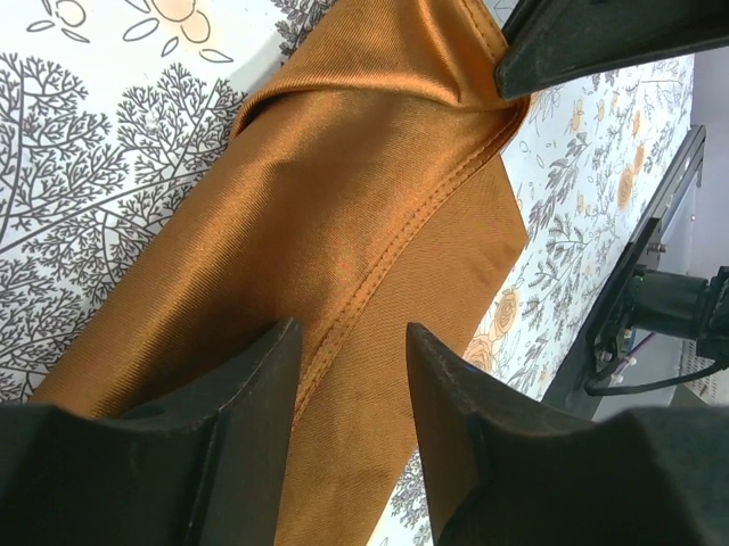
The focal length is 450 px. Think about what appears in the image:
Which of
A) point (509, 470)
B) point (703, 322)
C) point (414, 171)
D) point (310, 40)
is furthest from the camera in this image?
point (703, 322)

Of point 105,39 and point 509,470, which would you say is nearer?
point 509,470

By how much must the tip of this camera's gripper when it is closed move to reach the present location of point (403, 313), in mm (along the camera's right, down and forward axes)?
(21, -3, 35)

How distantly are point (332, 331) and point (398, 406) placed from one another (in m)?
0.055

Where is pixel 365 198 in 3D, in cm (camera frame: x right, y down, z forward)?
(0.3, -2.7, 15.6)

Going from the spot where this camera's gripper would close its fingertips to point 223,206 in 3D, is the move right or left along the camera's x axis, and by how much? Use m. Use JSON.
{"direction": "left", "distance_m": 0.032}

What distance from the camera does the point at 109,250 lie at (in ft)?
0.362

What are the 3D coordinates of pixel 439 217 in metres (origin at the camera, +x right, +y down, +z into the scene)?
(0.035, -0.025, 0.187)

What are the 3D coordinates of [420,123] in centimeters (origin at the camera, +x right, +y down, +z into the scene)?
(2.3, -5.5, 15.9)

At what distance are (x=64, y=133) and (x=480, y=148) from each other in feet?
0.467

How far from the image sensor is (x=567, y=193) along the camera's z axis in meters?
0.308

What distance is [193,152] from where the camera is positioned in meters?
0.121

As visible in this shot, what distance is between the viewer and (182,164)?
119 millimetres

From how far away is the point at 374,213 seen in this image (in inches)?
6.29

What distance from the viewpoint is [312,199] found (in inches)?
5.49

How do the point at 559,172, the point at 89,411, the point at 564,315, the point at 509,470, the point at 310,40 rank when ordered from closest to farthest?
1. the point at 509,470
2. the point at 89,411
3. the point at 310,40
4. the point at 559,172
5. the point at 564,315

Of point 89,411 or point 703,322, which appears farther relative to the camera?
point 703,322

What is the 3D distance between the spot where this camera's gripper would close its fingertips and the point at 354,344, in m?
0.022

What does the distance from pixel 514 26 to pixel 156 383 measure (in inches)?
6.31

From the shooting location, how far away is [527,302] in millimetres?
294

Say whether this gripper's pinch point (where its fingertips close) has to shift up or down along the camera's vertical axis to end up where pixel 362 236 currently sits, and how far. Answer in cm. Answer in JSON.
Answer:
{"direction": "up", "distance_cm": 3.3}

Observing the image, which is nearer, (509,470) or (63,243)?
(509,470)

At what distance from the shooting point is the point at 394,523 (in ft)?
0.747

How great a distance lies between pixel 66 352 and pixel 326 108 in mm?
93

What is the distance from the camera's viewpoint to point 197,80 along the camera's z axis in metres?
0.118

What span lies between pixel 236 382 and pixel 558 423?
6.0cm

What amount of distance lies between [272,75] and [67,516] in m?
0.126
